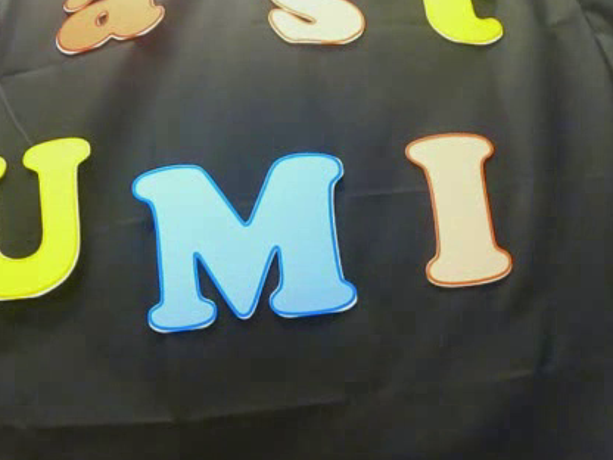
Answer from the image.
Operator: How much distance separates the camera from the surface at <560, 263> in millimeters?
Robot: ~807 mm
Operator: What's the camera's distance to the surface at <239, 39> in millimeters?
Robot: ~875 mm
Operator: How far is the surface at <105, 339> to the surface at <148, 183> in millimeters?
Robot: ~319 mm
Operator: quick check: the surface at <594, 24> or the surface at <105, 339> closer to cam?
Robot: The surface at <105, 339>
Operator: Looking at this photo, what's the depth of the surface at <183, 161> in millimeters?
Robot: ~820 mm
Operator: How far is the surface at <148, 183> from where the picture was taken in millimeters?
Robot: ~804 mm
Operator: Can you tell how far the surface at <556, 25> is from the camera in millimeters?
Robot: ~922 mm
Operator: how far away is the surface at <594, 24> from the surface at <183, 161>
Report lengths in millimeters.
Robot: ~1017 mm
